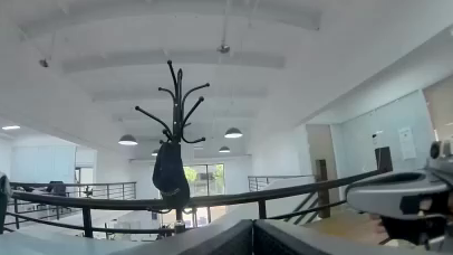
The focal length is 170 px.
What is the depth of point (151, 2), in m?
1.647
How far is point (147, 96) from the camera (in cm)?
366.9
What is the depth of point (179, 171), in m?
0.631
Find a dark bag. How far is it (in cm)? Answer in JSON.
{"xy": [170, 177], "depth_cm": 60.1}
